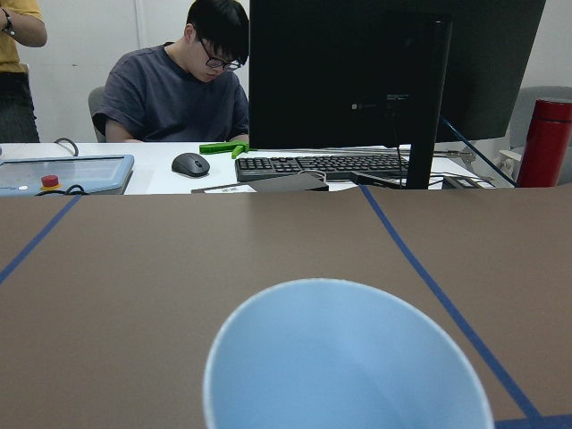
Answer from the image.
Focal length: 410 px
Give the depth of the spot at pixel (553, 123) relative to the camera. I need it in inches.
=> 25.9 in.
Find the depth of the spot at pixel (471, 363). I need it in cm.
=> 29.3 cm.
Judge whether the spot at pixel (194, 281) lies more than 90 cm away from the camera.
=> No.
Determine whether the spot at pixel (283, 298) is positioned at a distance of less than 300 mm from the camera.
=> Yes.
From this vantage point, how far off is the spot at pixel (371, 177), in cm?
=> 78.7 cm.
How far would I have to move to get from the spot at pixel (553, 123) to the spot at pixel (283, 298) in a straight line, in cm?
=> 67.1 cm.
